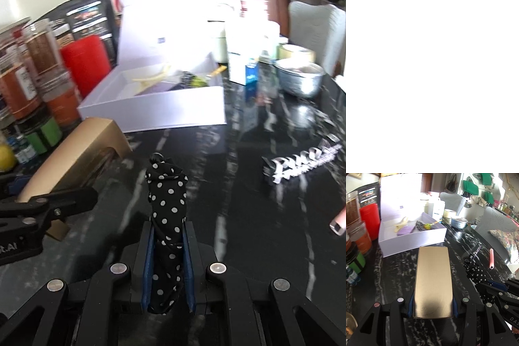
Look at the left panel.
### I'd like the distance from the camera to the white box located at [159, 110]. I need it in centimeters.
28.8 cm.

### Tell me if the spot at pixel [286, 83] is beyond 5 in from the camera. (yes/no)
Yes.

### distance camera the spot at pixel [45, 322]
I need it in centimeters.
4.2 cm.

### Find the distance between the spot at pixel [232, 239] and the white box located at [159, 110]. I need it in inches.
7.9 in.

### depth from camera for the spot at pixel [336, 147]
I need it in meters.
0.193 m.

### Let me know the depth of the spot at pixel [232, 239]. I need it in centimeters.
17.2 cm.

